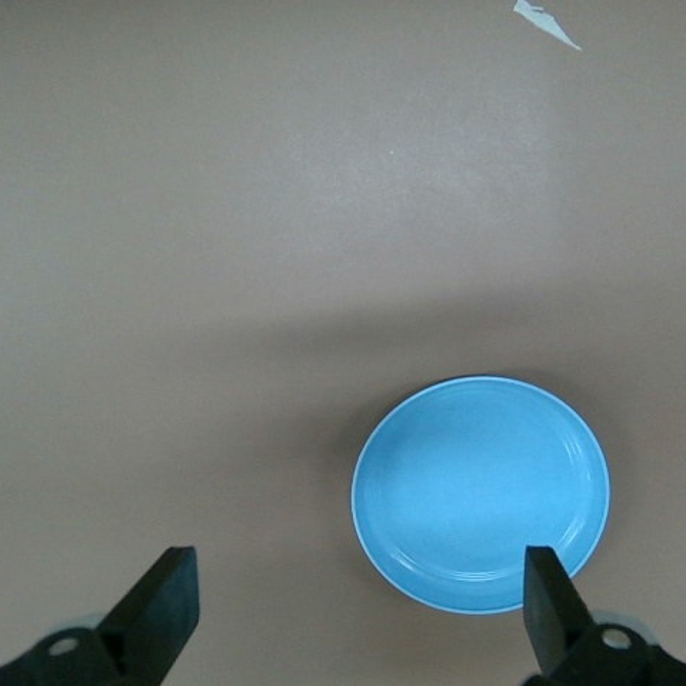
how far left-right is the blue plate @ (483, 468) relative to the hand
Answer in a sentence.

It comes to 3.1 inches to the right.

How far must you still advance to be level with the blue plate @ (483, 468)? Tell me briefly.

10.6 inches from the fingertips.

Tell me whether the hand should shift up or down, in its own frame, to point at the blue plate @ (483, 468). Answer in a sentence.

You'd move down.

